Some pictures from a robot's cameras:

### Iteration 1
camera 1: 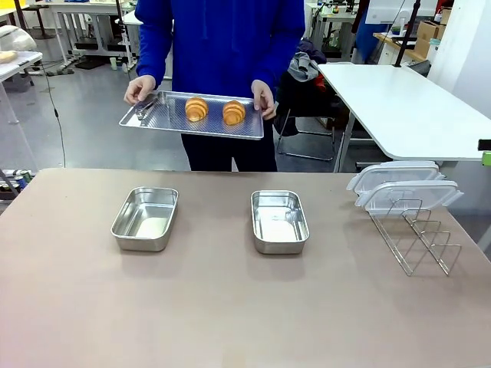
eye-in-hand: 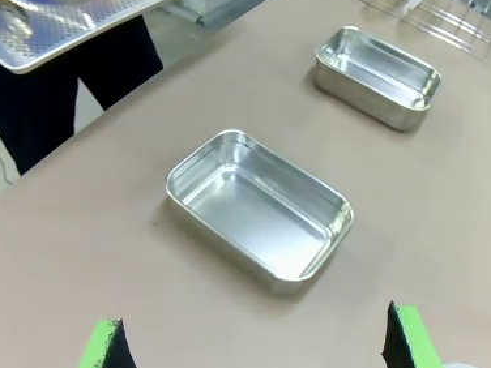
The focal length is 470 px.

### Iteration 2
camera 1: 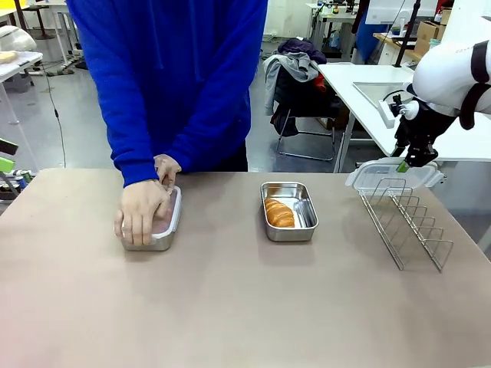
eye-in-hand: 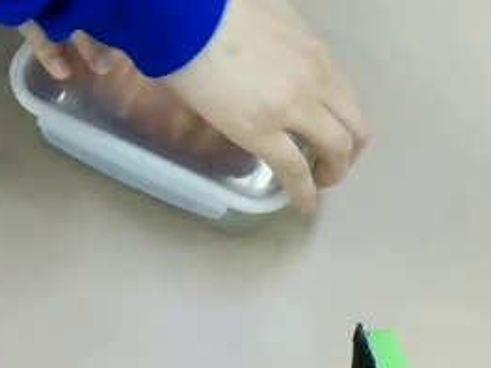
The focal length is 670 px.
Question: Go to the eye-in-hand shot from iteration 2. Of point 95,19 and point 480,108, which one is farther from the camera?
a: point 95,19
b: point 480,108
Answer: b

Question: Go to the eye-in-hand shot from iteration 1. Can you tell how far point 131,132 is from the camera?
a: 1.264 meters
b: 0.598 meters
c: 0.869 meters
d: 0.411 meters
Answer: b


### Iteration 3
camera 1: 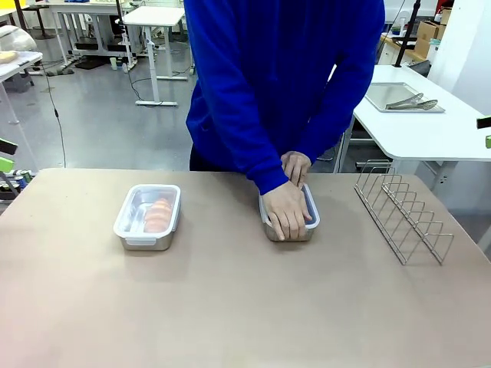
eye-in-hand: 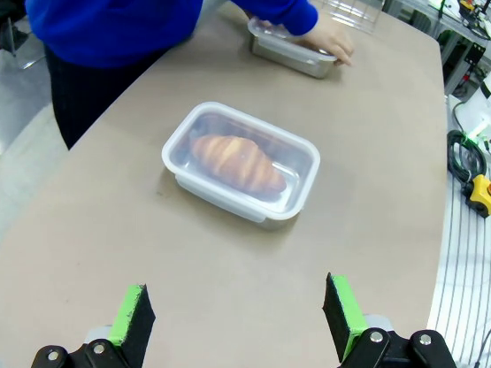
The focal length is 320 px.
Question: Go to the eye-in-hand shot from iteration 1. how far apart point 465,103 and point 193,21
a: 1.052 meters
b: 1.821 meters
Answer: b

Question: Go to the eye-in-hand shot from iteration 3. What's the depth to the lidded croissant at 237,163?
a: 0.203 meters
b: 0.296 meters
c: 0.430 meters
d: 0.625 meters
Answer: c

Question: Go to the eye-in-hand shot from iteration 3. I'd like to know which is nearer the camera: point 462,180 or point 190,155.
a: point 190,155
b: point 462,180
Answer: a

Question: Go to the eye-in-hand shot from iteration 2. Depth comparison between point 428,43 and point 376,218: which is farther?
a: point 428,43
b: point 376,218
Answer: a

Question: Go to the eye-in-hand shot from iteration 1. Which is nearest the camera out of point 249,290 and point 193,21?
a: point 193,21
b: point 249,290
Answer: b

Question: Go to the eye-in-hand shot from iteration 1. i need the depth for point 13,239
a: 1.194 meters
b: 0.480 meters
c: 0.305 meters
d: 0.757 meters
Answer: b

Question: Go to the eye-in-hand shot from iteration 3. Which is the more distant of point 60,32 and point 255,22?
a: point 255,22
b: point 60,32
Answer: a

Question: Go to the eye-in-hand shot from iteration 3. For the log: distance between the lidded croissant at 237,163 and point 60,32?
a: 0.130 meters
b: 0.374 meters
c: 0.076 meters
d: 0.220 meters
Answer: b

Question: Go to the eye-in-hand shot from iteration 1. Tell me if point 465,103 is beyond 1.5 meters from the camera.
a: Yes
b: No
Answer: b

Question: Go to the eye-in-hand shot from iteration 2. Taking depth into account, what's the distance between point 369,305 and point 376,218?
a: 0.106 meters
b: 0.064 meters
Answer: b

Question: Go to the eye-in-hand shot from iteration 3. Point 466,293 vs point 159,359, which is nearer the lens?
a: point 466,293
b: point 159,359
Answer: b

